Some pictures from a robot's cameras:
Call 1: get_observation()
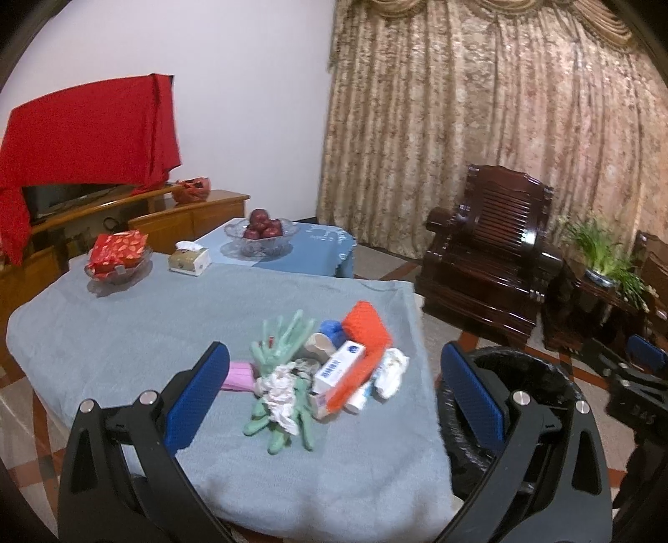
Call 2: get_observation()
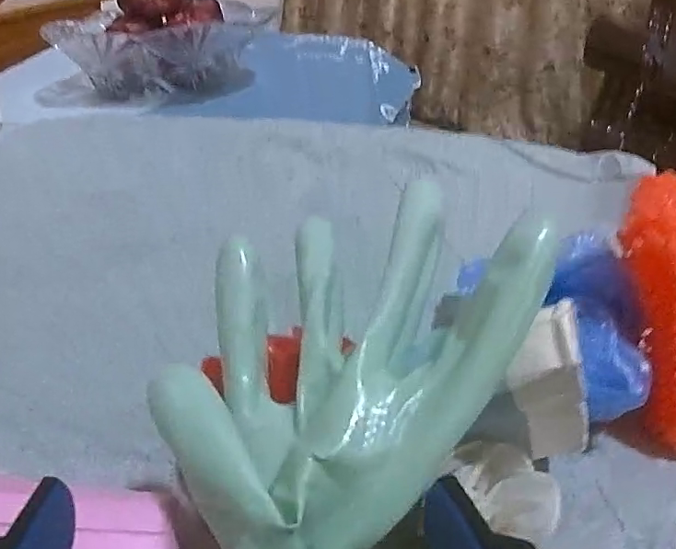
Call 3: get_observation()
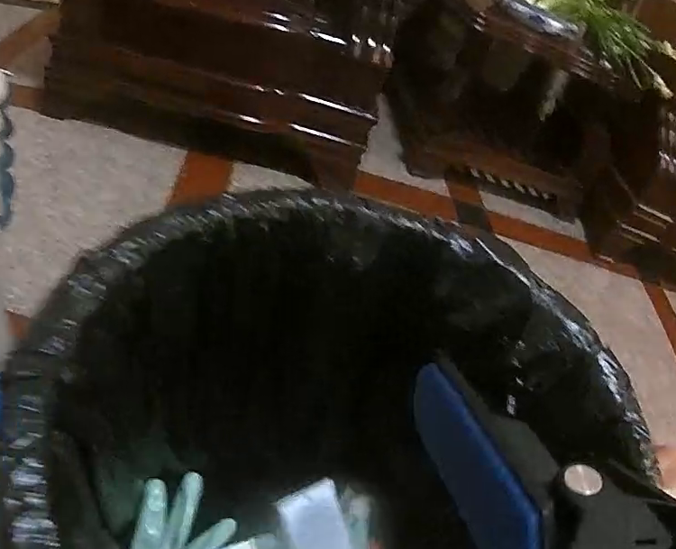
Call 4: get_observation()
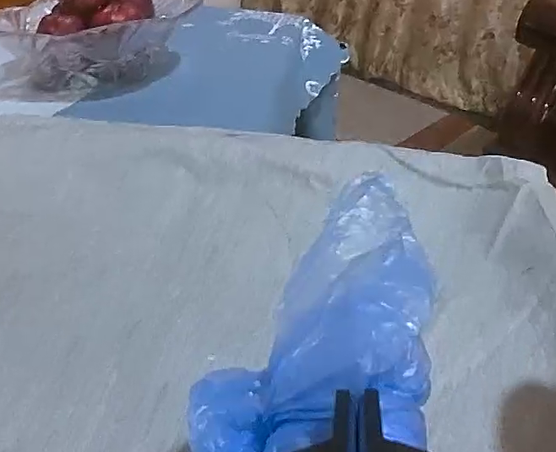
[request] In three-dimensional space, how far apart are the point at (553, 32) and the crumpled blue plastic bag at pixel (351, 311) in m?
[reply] 1.16
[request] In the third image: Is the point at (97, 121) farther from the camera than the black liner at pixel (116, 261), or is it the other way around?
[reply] point at (97, 121)
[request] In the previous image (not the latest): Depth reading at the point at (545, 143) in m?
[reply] 1.79
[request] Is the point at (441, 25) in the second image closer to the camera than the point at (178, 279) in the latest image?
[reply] No.
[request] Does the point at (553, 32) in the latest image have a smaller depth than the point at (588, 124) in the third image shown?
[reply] Yes.
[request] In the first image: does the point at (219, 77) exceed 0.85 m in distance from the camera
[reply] Yes.
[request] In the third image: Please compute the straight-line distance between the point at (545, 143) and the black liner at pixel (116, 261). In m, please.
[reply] 1.80
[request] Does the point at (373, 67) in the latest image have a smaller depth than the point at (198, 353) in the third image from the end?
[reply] No.
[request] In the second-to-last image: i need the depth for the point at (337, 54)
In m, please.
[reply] 1.14
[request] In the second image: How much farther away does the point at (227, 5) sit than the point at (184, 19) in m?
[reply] 0.11
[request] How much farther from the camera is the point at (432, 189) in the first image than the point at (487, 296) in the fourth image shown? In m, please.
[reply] 1.77
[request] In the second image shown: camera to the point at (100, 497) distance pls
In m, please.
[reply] 0.14
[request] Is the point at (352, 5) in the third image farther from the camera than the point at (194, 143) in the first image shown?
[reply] No.
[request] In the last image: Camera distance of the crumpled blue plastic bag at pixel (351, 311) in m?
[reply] 0.14
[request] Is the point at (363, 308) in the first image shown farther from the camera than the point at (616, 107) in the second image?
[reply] No.
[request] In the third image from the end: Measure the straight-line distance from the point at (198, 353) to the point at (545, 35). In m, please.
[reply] 2.07
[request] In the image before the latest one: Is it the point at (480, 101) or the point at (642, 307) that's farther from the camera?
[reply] point at (480, 101)
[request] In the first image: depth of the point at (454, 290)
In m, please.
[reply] 1.36
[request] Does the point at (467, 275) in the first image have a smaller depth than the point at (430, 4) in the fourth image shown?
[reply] Yes.
